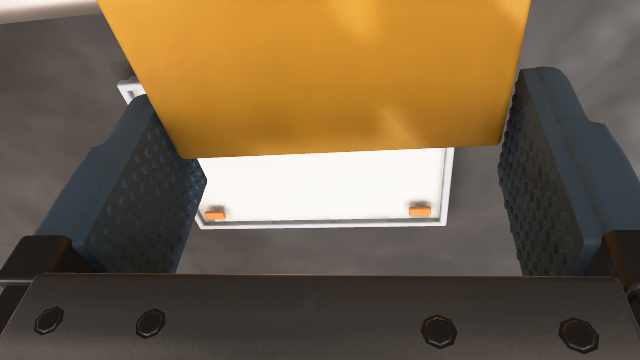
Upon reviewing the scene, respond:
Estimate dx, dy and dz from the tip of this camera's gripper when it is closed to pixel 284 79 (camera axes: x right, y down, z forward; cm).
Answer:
(-1.4, -1.0, -2.7)

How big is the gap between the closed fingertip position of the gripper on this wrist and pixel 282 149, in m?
0.019

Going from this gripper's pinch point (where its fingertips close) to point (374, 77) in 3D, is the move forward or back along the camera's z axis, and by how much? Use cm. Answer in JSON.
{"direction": "back", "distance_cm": 2.9}

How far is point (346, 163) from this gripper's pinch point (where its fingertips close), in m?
0.208

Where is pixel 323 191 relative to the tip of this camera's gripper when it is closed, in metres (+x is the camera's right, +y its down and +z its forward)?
(-0.002, 0.024, 0.235)

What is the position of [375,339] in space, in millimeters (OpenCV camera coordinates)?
(8, 22, 61)

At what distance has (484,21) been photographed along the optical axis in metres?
0.089

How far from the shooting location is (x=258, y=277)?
7.0cm

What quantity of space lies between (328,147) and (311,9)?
3.9 cm

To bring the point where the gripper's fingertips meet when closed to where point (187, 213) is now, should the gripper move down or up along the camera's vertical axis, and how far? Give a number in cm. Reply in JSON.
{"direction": "down", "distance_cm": 2.4}

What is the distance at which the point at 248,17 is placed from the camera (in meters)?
0.093

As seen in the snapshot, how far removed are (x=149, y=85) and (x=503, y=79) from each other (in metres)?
0.084

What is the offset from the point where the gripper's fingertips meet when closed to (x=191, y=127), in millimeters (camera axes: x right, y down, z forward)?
(-40, 0, -13)

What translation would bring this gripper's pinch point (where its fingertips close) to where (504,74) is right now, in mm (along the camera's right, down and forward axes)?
(36, -10, -33)

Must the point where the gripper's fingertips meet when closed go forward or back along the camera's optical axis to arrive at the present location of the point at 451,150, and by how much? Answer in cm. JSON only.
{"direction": "forward", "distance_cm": 18.0}

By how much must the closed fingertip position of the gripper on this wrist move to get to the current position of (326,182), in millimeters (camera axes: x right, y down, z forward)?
(0, 16, 226)

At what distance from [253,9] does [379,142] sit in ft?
0.152

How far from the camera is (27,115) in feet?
1.129

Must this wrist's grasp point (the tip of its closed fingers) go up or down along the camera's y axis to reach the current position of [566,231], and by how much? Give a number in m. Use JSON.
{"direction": "down", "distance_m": 0.024}

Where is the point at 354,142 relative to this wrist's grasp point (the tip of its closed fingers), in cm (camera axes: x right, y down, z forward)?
(0.4, 0.4, -1.4)
